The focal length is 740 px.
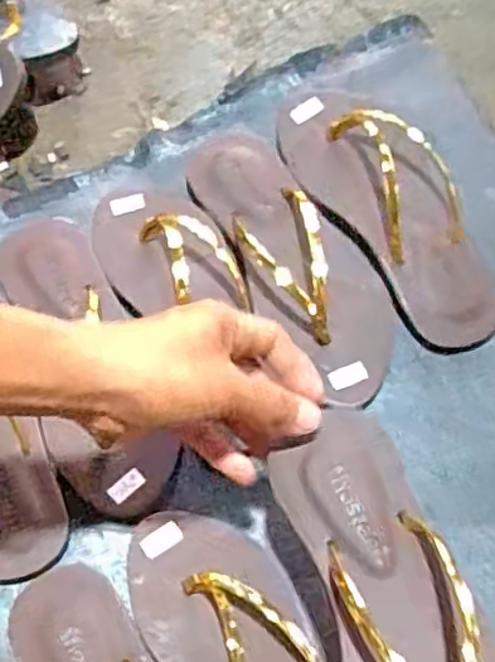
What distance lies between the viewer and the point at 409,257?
1.818 feet

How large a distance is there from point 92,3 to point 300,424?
48.2cm

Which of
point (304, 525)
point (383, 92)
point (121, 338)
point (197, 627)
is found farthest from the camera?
point (383, 92)

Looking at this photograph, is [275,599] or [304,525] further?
[275,599]

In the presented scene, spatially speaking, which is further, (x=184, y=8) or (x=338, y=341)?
(x=184, y=8)

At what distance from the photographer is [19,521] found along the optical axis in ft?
1.520

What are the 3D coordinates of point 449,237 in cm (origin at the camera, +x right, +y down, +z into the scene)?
(14.5, -6.6, 55.8)

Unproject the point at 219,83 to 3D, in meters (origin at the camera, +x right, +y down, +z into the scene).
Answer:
(-0.025, -0.210, 0.650)

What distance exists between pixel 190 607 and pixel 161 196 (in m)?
0.309

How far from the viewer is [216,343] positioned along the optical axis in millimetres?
375

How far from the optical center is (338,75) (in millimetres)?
630

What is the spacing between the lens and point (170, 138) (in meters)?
0.620

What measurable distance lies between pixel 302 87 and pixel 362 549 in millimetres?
386

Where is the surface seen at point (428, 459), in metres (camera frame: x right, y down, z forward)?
(0.123, 0.088, 0.511)

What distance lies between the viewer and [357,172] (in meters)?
0.577

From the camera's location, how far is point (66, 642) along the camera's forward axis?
0.427m

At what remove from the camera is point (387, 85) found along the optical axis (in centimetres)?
62.9

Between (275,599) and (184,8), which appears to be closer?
(275,599)

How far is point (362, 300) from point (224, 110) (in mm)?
205

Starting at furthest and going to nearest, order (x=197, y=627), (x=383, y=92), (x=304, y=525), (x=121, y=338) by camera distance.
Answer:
(x=383, y=92) > (x=197, y=627) > (x=304, y=525) > (x=121, y=338)

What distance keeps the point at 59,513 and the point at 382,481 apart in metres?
0.207

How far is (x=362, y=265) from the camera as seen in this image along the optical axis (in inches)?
21.83

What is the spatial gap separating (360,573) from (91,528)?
0.179 m
